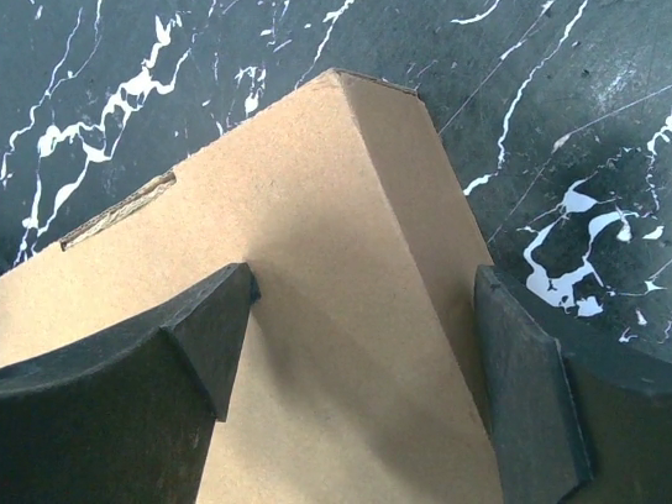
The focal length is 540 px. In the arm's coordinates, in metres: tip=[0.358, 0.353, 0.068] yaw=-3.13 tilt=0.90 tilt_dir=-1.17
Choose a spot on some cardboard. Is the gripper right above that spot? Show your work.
Cardboard: pixel (319, 195)
Where the gripper would land: (359, 276)
Error right in the picture ≈ -0.006 m
Error up in the picture ≈ 0.023 m
Picture right, in the arm's axes = (cos(yaw), sin(yaw)) = (cos(-3.13), sin(-3.13)) = (-1.000, -0.012)
Picture up, in the arm's axes = (-sin(yaw), cos(yaw)) = (0.012, -1.000)
Move = error right × picture right + error up × picture up = -0.006 × (-1.000, -0.012) + 0.023 × (0.012, -1.000) = (0.006, -0.023) m
New position = tip + move = (0.358, 0.353) + (0.006, -0.023) = (0.364, 0.330) m
Distance to move = √(0.006² + (-0.023)²) = 0.024 m
Lined up (within 0.02 m)? 0.024 ≥ 0.02, so no
